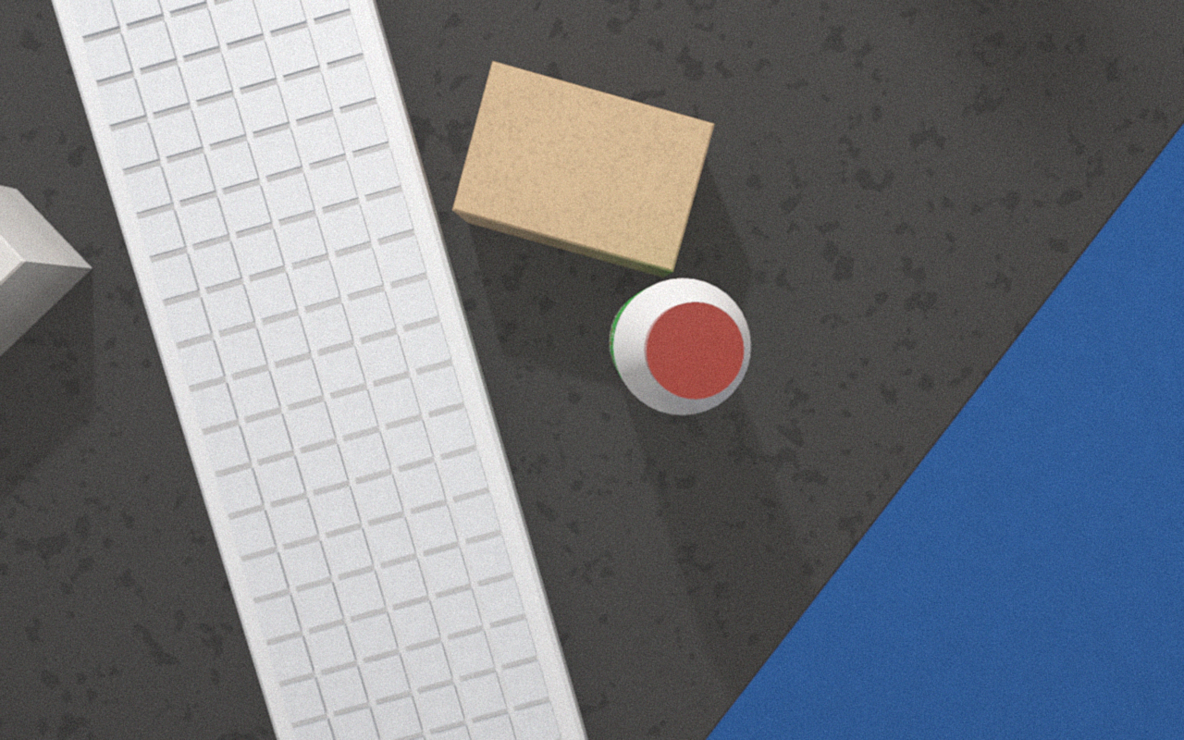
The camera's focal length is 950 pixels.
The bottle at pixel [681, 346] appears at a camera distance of 29.2 centimetres.
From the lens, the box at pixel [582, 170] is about 37.0 centimetres away.
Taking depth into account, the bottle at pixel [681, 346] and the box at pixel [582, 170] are 11.0 centimetres apart.
